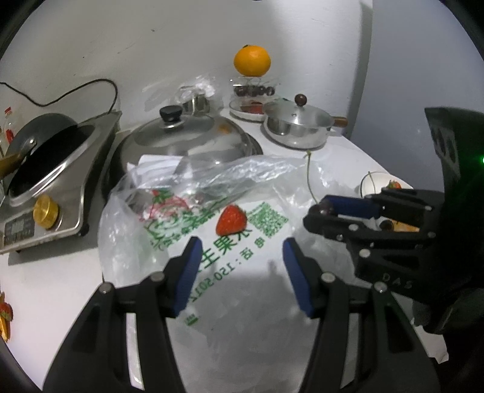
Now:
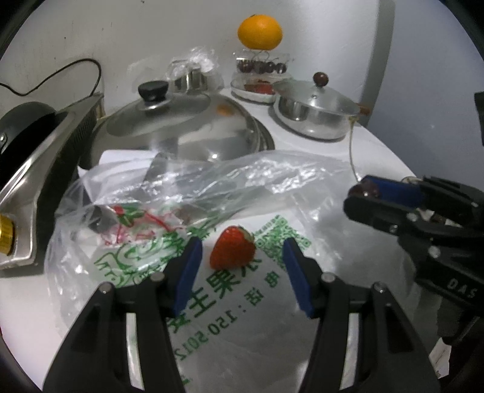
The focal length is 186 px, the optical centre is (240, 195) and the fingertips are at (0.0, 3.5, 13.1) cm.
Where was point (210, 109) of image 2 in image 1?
[214, 128]
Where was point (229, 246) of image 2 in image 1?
[229, 222]
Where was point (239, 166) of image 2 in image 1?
[236, 165]
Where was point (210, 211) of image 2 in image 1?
[216, 196]
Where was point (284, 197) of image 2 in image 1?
[269, 190]
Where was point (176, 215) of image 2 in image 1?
[194, 197]
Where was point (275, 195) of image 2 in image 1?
[262, 189]
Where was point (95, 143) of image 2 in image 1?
[123, 150]
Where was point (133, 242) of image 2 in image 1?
[161, 218]
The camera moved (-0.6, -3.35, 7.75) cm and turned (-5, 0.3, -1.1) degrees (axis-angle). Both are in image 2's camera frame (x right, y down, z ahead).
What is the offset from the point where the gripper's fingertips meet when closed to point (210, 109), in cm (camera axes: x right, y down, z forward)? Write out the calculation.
Match in image 1: (214, 128)
Lens distortion: small
With the camera's turn undone = (214, 128) rotated by (5, -0.3, 1.1) degrees = (214, 108)
Disparity in x = 214 - 210 = 4 px, too small to triangulate
Depth by eye ≈ 21.9 cm
Right of the camera ≈ -3.9 cm
Down from the camera ≈ -11.1 cm
Offset = (right, down, depth) - fingertips = (-3.9, -11.1, 21.9) - (0.0, 3.5, 13.1) = (-3.9, -14.6, 8.8) cm
Would the fingertips close on that exact spot? no
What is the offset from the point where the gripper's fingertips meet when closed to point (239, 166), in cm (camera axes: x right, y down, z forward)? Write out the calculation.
Match in image 1: (236, 165)
Lens distortion: small
With the camera's turn undone = (236, 165) rotated by (5, -0.3, 1.1) degrees = (236, 148)
Disparity in y = 148 - 166 = -18 px
Pixels from centre = 148 - 195 = -47 px
Depth = (focal length * move down - pixels from centre * move ahead) / disparity = (186 * (-3.35) - (-47) * 7.75) / (-18) = (-623.1 - (-364.25)) / (-18) = -258.85 / (-18) = 14.4 cm
Right of the camera = (x - centre x) * depth / focal length = (239 - 240) * 14.4 / 186 = -0.1 cm
Down from the camera = (y - centre y) * depth / focal length = (166 - 195) * 14.4 / 186 = -2.2 cm
Offset = (right, down, depth) - fingertips = (-0.1, -2.2, 14.4) - (0.0, 3.5, 13.1) = (-0.1, -5.7, 1.3) cm
Would the fingertips close on that exact spot? no
